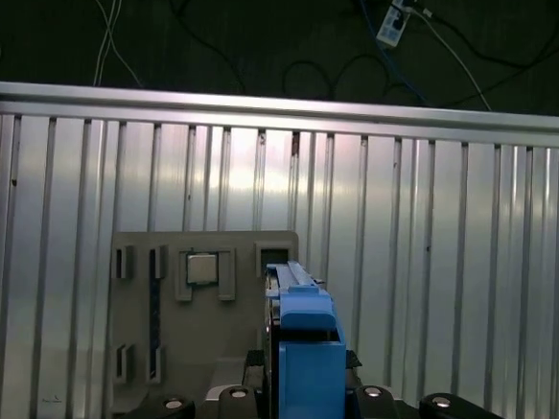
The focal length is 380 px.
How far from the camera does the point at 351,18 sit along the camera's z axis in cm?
131.5

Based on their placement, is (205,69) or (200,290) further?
(205,69)

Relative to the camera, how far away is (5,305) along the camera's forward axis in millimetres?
421

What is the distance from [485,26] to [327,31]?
22.19 inches

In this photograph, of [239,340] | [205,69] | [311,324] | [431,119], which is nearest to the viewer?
[311,324]

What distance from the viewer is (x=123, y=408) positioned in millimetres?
378

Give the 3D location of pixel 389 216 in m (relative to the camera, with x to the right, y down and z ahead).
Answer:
(0.128, 0.008, 0.445)

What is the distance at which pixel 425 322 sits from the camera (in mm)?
441

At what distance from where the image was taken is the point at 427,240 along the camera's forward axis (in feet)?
1.477

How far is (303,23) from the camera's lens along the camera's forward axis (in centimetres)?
130.5

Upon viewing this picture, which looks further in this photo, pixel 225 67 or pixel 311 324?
pixel 225 67

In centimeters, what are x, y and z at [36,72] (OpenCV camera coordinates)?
(-81.9, -46.3, 127.3)

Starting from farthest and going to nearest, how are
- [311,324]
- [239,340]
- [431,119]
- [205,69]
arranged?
[205,69]
[431,119]
[239,340]
[311,324]

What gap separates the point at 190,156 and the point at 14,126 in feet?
0.676

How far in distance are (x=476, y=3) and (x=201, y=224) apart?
4.637 feet

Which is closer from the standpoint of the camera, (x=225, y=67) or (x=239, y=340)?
(x=239, y=340)

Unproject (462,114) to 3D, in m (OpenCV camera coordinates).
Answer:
(0.215, -0.111, 0.451)

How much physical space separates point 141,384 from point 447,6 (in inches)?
58.80

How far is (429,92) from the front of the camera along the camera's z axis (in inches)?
52.13

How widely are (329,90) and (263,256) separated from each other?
102.4 centimetres

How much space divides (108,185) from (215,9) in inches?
42.53

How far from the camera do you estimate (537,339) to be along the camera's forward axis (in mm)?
443

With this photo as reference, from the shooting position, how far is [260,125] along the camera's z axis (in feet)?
1.456
